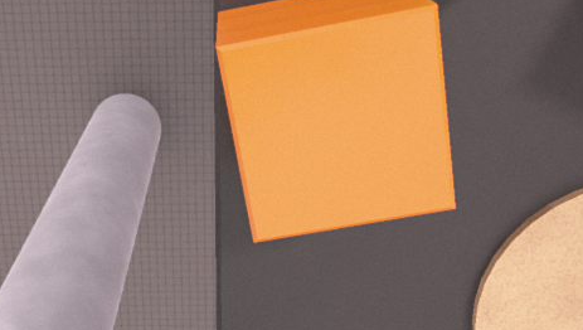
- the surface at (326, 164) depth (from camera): 22.7 cm.
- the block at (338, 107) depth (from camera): 22.2 cm.
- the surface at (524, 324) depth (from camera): 30.9 cm.
